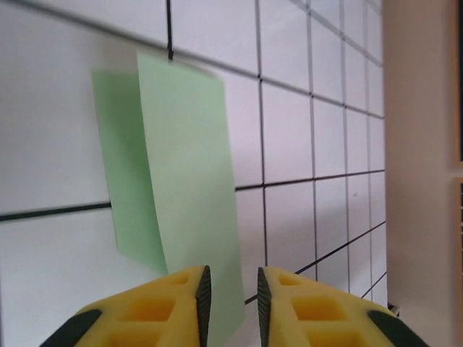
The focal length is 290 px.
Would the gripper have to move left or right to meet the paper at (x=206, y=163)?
left
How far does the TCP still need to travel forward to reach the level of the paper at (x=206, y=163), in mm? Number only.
126
